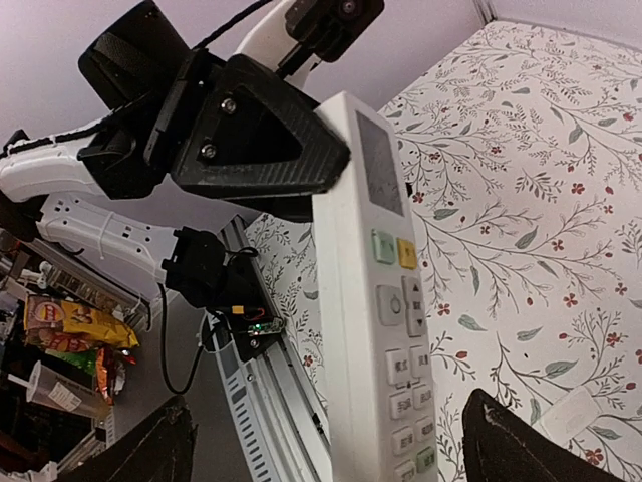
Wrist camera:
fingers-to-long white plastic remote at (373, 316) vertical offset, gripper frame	3 centimeters up
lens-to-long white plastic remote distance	9 centimeters
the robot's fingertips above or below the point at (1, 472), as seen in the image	above
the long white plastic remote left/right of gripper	right
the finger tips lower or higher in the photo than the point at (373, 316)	lower
